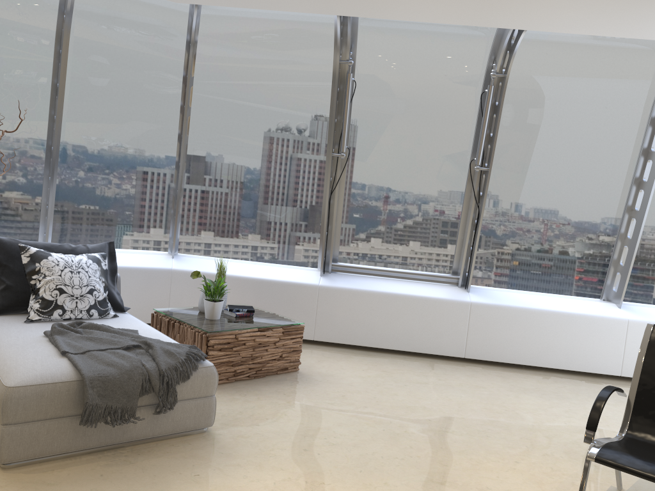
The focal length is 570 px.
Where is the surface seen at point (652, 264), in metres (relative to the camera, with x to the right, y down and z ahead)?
(3.39, 0.20, 5.93)

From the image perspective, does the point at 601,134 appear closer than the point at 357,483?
No

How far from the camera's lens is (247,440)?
336 cm

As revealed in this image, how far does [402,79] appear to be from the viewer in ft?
18.2

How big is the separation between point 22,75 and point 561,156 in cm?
517

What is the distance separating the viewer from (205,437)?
335 cm

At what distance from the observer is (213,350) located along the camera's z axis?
425 cm

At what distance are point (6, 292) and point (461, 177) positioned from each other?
4193 millimetres

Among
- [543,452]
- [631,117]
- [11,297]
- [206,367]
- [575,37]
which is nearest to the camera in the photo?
[206,367]

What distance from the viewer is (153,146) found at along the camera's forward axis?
5868 mm

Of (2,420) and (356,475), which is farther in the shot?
(356,475)

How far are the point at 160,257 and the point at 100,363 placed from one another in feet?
10.2

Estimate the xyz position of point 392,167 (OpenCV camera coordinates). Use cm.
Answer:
(67, -80, 585)

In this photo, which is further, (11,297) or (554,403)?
(554,403)

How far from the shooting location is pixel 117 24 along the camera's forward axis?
17.2 ft

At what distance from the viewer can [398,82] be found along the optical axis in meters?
5.56

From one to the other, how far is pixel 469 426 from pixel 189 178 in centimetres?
383

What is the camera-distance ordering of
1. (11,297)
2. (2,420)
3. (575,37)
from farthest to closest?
(575,37), (11,297), (2,420)

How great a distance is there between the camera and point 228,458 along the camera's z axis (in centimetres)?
311

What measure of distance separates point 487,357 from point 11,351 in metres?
4.26

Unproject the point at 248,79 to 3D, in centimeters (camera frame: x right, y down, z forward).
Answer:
(-79, -167, 569)

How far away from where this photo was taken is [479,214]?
18.5ft

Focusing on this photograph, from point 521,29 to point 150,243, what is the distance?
4268 millimetres
